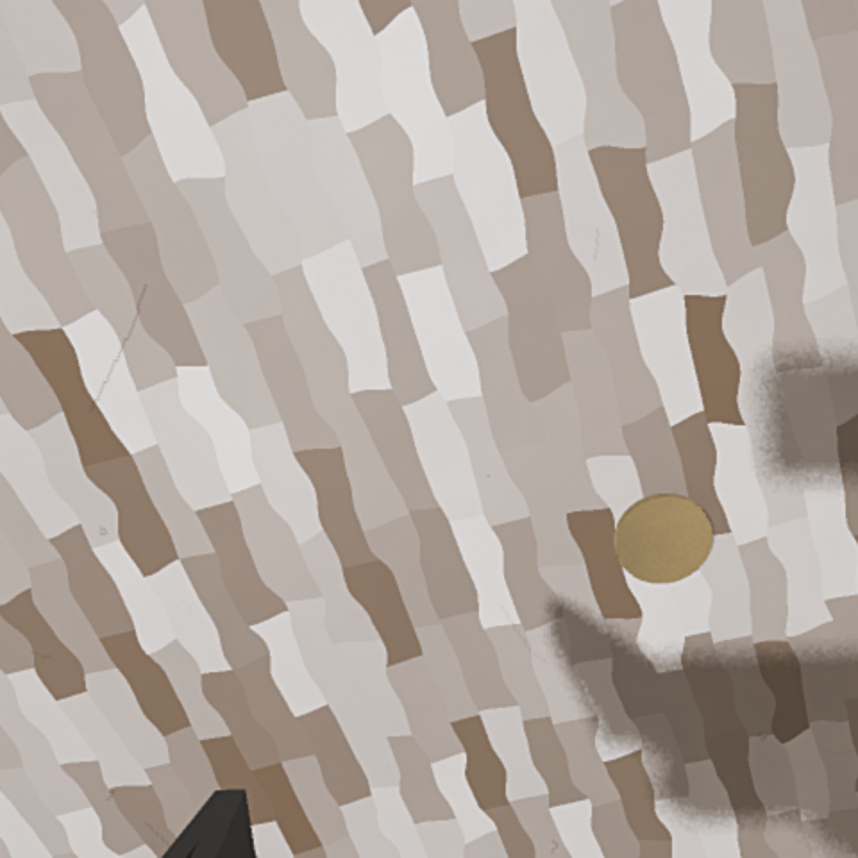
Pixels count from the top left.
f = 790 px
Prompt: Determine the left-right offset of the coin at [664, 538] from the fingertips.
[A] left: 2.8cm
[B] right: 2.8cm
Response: B

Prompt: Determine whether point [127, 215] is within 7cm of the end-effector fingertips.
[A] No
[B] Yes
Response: A

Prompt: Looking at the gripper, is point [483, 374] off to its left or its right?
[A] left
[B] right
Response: A

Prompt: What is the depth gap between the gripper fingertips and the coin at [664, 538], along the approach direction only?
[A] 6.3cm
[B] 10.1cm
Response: B

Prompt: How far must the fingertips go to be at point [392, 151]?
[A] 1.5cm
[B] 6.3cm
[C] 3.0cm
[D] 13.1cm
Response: D

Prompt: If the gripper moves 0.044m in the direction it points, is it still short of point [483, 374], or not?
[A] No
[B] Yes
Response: B

